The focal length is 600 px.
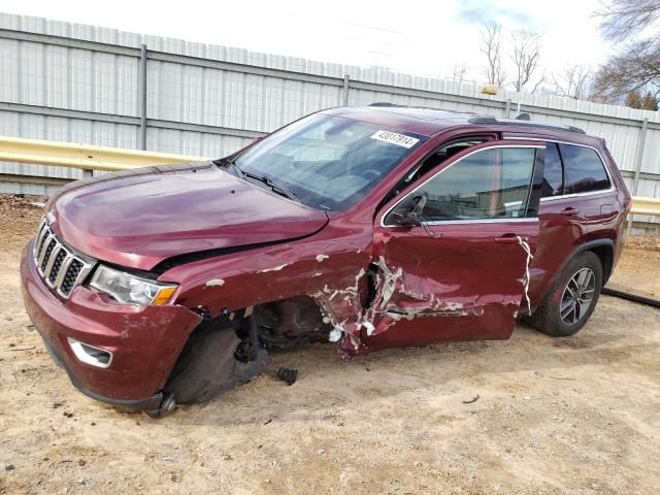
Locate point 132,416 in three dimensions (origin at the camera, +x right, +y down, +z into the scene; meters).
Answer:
(-1.08, 0.92, 3.28)

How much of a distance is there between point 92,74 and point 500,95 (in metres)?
7.86

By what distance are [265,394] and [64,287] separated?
1340mm

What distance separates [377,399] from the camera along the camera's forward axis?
3.83 meters

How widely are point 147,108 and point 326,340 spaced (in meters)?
7.68

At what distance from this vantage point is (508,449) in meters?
3.46

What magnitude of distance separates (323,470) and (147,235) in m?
1.47

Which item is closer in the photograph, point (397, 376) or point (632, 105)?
point (397, 376)

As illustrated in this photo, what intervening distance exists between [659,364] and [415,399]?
2.61 metres

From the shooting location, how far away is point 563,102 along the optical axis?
12938mm

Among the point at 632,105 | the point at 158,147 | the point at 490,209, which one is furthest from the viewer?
the point at 632,105

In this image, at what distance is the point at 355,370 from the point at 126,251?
1919 mm

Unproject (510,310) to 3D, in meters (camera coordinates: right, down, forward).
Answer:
(1.33, 0.47, 4.43)

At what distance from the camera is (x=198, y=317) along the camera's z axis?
3031 millimetres

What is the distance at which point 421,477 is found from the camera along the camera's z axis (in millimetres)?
3064

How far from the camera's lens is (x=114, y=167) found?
7.95 metres

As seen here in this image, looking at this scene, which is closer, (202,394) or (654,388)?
(202,394)

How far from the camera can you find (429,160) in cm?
405

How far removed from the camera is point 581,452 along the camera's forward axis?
138 inches

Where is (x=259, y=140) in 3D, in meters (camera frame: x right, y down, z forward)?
(-0.58, -0.88, 4.96)

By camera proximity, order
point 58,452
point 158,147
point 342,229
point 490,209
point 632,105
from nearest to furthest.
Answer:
point 58,452 < point 342,229 < point 490,209 < point 158,147 < point 632,105

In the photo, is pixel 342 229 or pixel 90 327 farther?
pixel 342 229

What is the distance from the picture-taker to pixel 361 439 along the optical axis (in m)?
3.35
